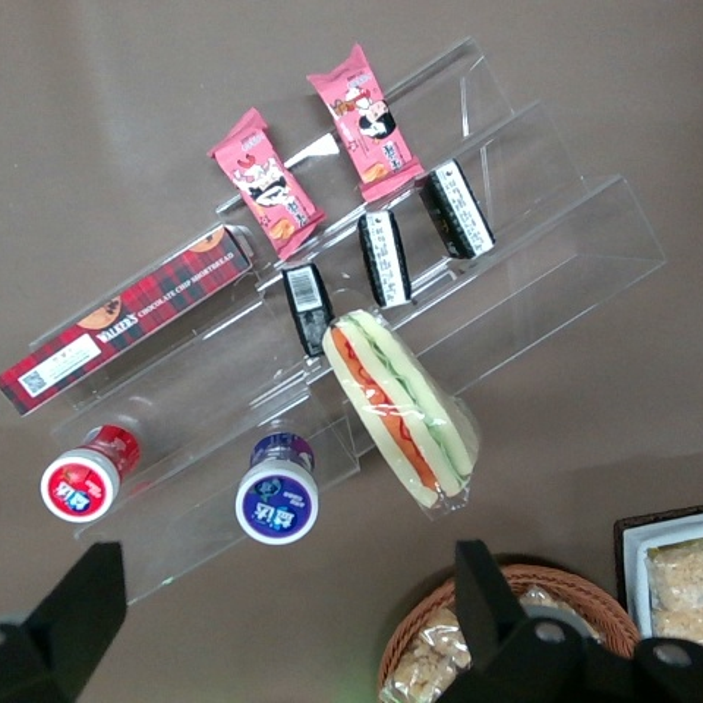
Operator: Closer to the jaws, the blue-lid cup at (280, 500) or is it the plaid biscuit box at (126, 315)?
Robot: blue-lid cup
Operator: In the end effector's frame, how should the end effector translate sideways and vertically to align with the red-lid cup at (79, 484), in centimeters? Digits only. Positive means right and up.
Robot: [-18.1, -8.1]
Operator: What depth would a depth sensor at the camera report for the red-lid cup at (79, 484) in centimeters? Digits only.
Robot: 42.6
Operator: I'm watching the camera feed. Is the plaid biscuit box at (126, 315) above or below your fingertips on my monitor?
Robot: above
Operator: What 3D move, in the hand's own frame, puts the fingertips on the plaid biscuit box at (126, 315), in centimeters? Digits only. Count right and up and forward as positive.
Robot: [-15.9, 4.3, 31.6]
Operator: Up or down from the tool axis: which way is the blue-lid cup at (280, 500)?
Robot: down
